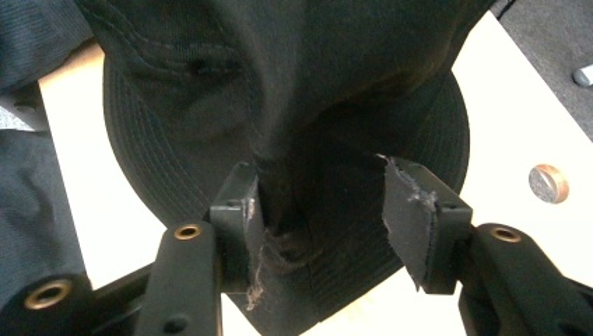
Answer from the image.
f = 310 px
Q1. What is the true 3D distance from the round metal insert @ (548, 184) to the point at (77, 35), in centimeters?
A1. 58.6 cm

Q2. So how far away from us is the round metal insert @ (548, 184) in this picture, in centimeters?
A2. 36.8 cm

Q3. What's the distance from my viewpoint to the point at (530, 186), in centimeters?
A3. 36.6 cm

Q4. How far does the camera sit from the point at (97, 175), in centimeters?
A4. 34.0 cm

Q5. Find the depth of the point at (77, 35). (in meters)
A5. 0.346 m

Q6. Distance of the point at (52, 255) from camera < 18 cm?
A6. No

